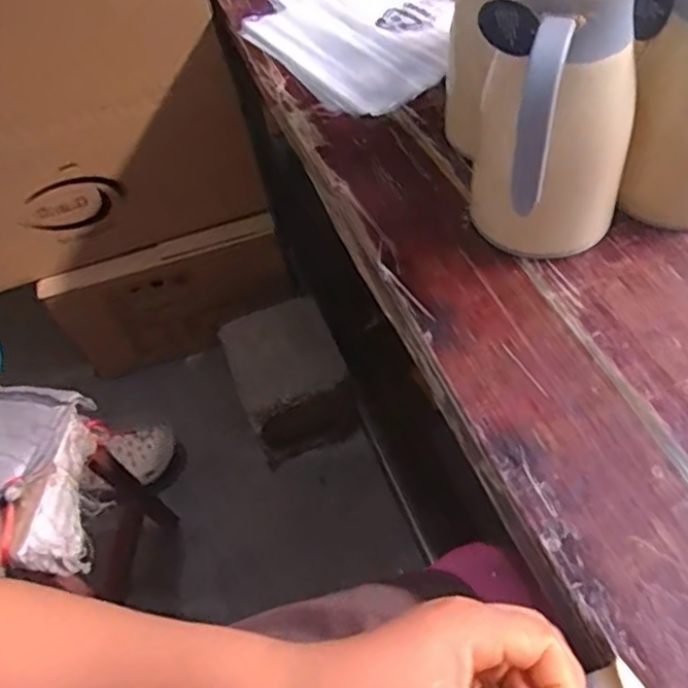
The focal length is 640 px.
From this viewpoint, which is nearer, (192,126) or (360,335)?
(192,126)

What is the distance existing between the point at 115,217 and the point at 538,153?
3.205 feet

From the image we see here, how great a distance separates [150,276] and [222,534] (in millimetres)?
542

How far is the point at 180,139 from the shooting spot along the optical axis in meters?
1.17

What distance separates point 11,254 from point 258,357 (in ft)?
1.62

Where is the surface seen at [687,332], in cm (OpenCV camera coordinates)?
(29.4, -1.0, 52.8)

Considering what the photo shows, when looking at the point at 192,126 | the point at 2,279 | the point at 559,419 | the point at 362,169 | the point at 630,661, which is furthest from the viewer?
the point at 2,279

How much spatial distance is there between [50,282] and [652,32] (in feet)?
3.83

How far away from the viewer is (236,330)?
1.26m

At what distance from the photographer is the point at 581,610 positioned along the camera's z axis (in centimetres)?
41.2

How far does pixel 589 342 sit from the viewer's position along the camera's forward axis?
0.54 m

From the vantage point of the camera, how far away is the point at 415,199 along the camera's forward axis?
0.68 m

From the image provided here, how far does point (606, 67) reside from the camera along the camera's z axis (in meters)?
0.47

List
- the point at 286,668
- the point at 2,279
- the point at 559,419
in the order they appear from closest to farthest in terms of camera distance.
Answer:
the point at 286,668 < the point at 559,419 < the point at 2,279

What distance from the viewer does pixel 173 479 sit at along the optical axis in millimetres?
1302

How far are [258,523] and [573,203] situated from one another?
1001mm

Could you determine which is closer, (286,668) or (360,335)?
(286,668)

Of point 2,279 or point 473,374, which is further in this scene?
point 2,279

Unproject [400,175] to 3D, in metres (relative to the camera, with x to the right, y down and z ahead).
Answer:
(0.064, -0.187, 0.710)

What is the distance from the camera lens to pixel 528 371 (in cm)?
52.9

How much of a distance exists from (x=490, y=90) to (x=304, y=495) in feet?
3.18

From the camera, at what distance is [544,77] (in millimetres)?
431

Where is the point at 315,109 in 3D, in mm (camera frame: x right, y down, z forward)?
(-33, -289, 796)
